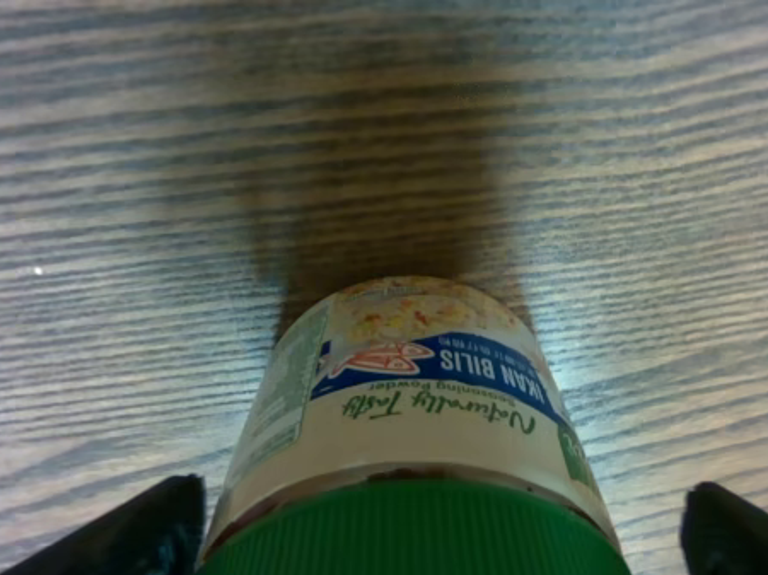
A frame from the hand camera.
- State the lateral offset of the green cap at (396, 546) with respect to the gripper tips. Tell me briefly.
- Around 0.005 m to the left.
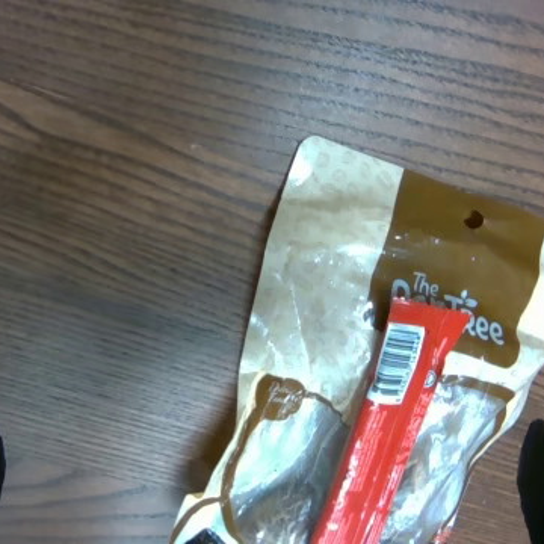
- State the lateral offset of the tan plastic snack pouch at (381, 234) with respect to the gripper tips. Tell me briefly.
- Around 0.052 m to the right.
